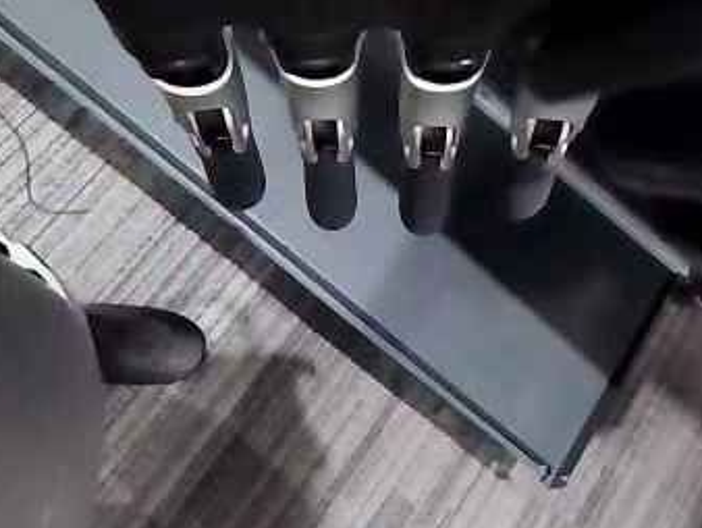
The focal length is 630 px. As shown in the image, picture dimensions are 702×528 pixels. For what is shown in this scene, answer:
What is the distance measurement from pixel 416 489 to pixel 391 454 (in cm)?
4.4

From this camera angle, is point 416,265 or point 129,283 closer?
point 416,265

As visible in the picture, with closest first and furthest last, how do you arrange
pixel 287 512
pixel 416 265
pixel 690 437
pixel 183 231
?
1. pixel 416 265
2. pixel 287 512
3. pixel 183 231
4. pixel 690 437

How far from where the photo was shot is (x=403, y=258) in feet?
1.707

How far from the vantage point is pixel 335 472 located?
1.925 feet

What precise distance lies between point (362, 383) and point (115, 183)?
29.3 cm

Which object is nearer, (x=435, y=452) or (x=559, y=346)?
(x=559, y=346)

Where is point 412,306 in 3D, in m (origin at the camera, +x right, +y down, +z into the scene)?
(0.050, 0.035, 0.512)

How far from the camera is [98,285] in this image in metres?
0.588

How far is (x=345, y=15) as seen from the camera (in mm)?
88

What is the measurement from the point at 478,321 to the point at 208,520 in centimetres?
30.0

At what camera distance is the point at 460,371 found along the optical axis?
0.507 metres

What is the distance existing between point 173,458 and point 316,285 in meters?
0.213

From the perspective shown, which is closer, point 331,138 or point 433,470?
point 331,138

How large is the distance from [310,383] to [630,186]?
53.9 cm

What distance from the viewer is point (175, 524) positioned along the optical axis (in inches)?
21.37

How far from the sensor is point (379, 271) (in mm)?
513

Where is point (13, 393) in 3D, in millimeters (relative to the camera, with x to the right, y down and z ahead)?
(-85, 34, 164)

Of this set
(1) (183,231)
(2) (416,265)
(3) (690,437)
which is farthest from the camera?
(3) (690,437)

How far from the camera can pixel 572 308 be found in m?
0.544

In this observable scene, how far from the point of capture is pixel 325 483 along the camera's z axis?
58.2 cm

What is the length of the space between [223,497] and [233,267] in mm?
216

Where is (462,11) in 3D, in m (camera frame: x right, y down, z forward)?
(0.013, -0.028, 0.077)
